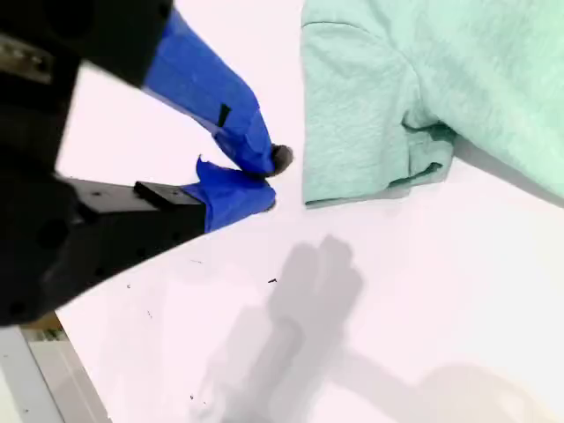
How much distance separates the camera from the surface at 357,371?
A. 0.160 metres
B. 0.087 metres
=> A. 0.160 metres
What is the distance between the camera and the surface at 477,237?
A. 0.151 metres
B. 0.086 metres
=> A. 0.151 metres
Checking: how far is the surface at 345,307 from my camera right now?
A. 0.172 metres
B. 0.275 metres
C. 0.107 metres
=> A. 0.172 metres
